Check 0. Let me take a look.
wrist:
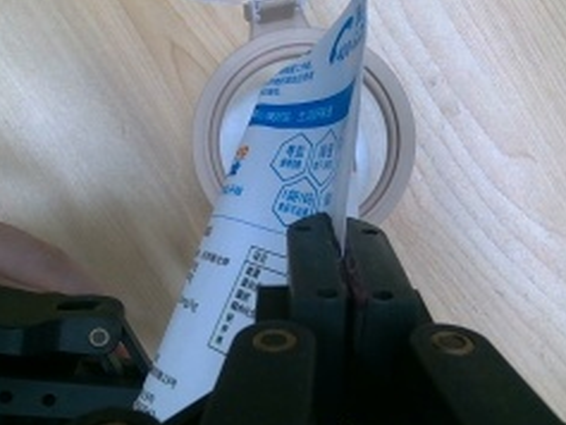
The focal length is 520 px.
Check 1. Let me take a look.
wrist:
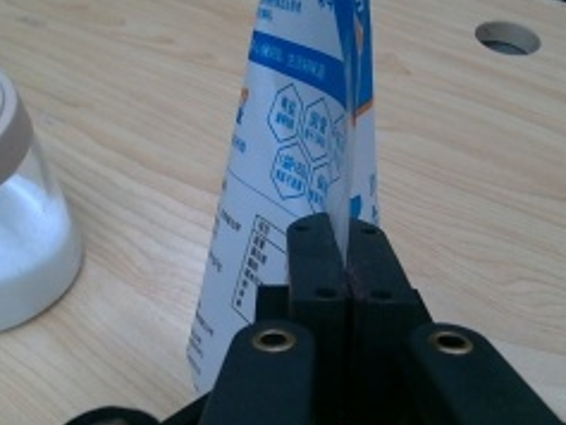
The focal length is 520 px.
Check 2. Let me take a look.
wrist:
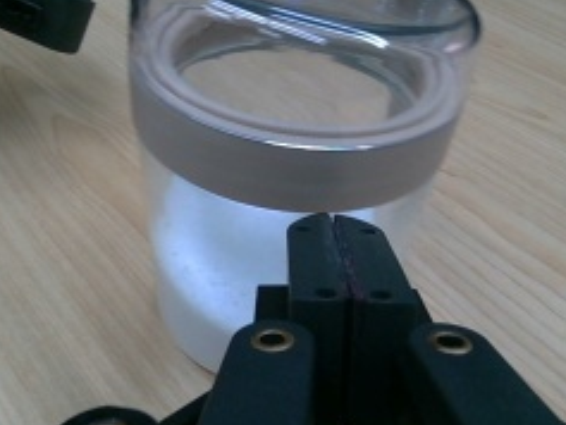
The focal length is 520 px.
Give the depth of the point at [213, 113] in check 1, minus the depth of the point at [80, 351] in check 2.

17.8 cm

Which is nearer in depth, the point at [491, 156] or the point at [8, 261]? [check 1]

The point at [8, 261]

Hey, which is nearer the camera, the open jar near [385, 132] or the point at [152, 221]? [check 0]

The open jar near [385, 132]

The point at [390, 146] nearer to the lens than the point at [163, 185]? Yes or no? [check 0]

Yes

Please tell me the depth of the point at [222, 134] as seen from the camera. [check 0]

18.6 cm

